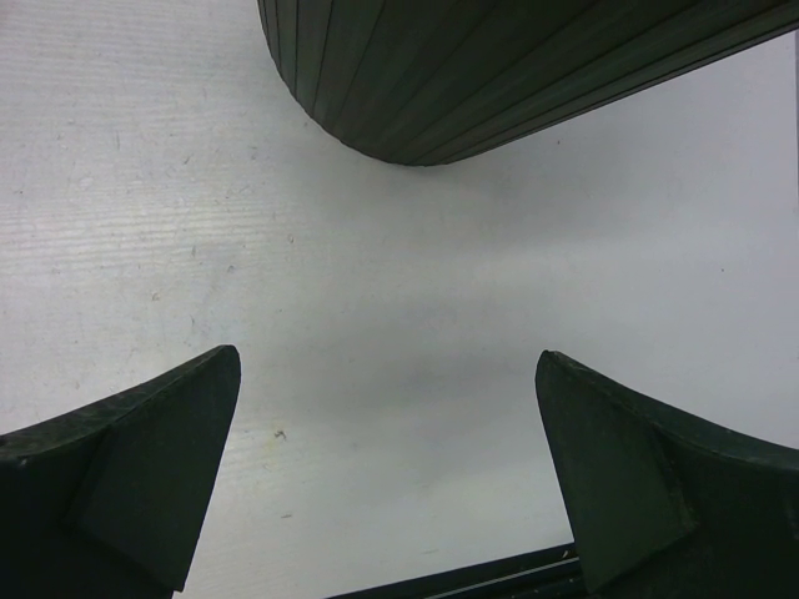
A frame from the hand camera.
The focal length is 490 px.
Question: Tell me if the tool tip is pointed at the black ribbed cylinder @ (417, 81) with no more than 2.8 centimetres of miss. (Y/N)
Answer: N

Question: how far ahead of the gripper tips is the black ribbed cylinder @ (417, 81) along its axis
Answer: 8.5 centimetres

